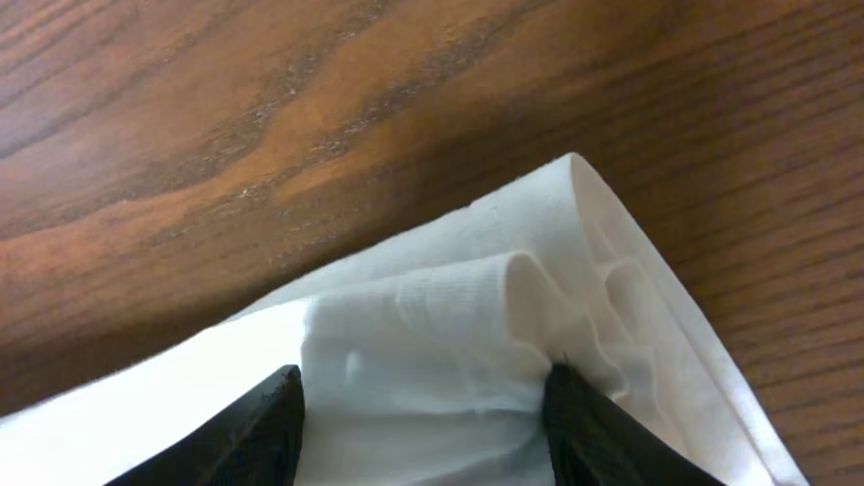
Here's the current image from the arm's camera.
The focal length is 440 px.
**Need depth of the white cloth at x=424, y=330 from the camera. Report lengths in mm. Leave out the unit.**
93

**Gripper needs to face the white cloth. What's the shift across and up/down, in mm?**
1 left, 15 up

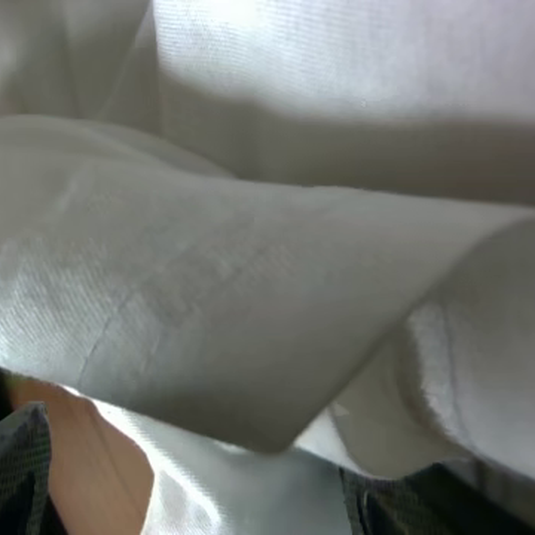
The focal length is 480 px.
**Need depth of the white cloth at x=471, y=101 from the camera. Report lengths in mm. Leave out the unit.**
67

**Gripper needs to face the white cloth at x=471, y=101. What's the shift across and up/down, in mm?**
38 right, 64 up

